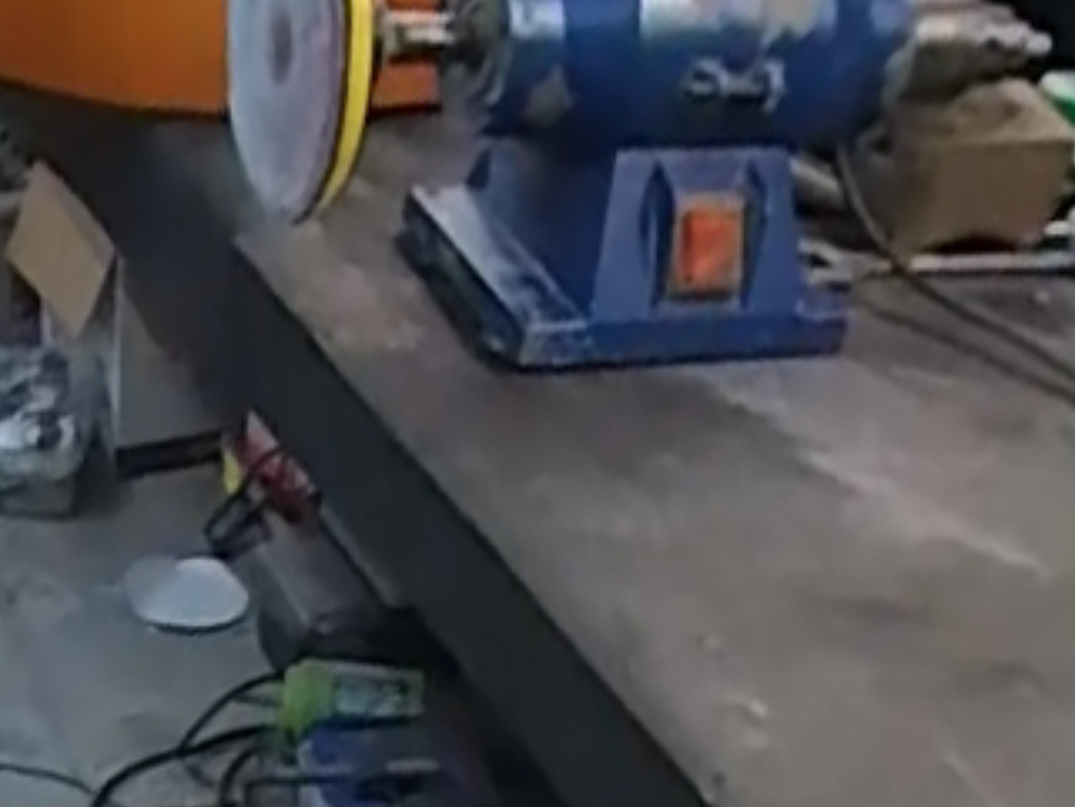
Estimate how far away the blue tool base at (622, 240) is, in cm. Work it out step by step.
Edges: (401, 251), (801, 251)
True size ≈ 15.6 cm
Size in pixels = 801 - 401 = 400 px
Focal length ≈ 1880 px
Depth = focal length × true size / size in pixels = 1880 × 15.6 / 400 = 73.3 cm
